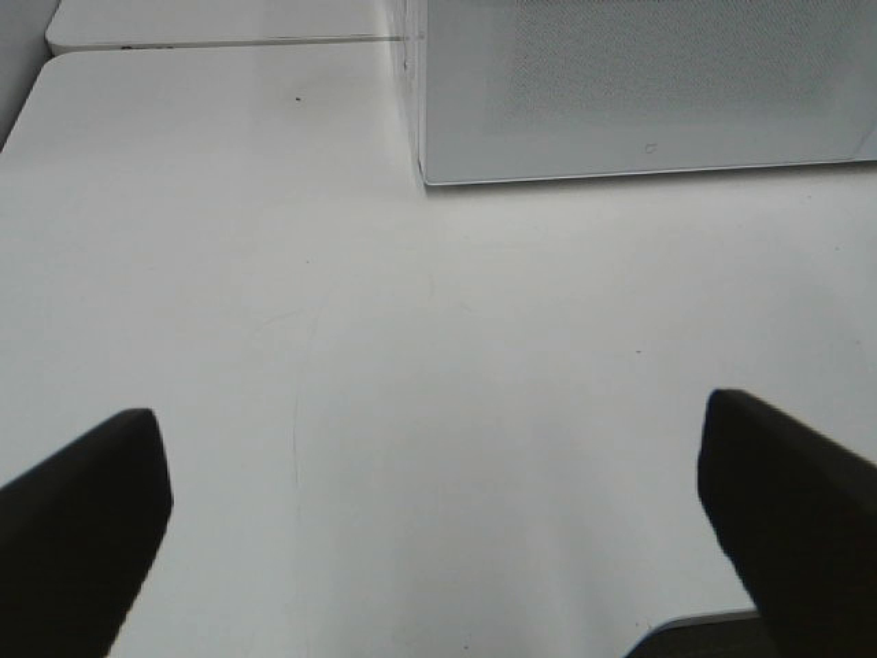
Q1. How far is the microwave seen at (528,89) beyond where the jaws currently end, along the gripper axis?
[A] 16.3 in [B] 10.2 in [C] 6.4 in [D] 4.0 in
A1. [A]

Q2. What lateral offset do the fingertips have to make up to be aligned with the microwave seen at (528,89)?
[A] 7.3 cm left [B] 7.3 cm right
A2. [B]

